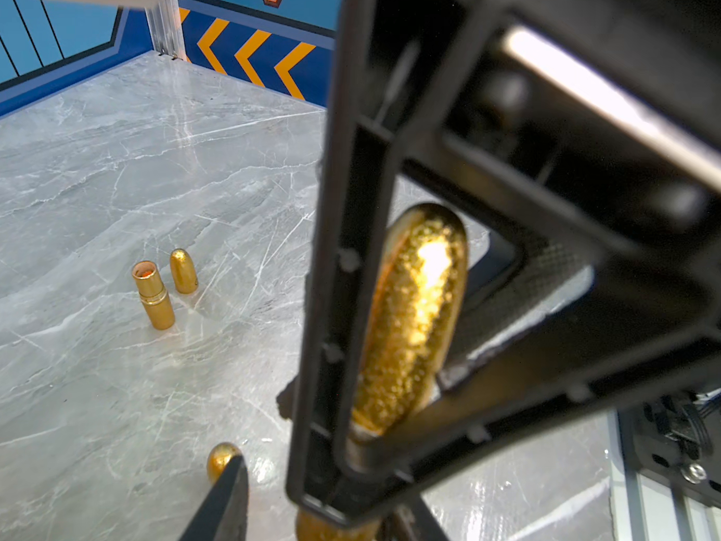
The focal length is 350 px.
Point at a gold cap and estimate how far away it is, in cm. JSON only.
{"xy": [180, 263], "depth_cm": 28.5}
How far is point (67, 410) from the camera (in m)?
0.238
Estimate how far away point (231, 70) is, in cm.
65.4
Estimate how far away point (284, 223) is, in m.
0.371
